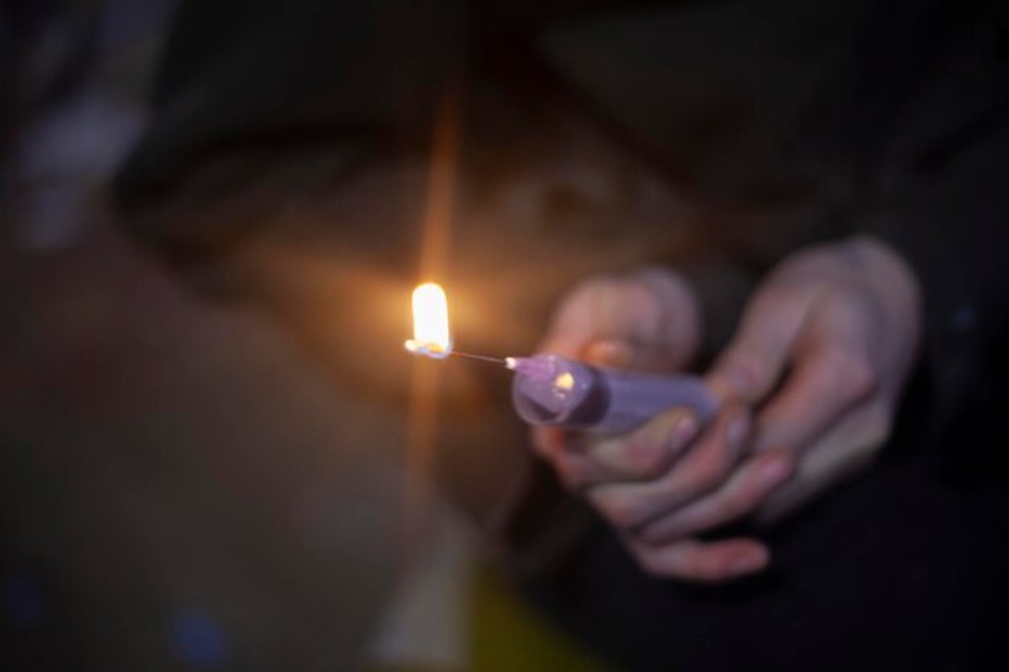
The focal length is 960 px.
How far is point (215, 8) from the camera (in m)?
0.505
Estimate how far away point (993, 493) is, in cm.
47.8
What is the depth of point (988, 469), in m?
0.489
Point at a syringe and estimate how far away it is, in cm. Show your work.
Pixel: (595, 392)
Edge pixels: (415, 350), (718, 405)
Apparent size = sqrt((718 - 415)^2 + (405 - 350)^2) = 308 px
Physical size ≈ 11.3 cm
Distance = focal length * physical size / apparent size = 960 * 11.3 / 308 = 35.2 cm
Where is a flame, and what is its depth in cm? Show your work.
Pixel: (429, 323)
Edge pixels: (429, 282), (431, 356)
Apparent size = sqrt((431 - 429)^2 + (356 - 282)^2) = 74 px
Physical size ≈ 2.4 cm
Distance = focal length * physical size / apparent size = 960 * 2.4 / 74 = 31.1 cm
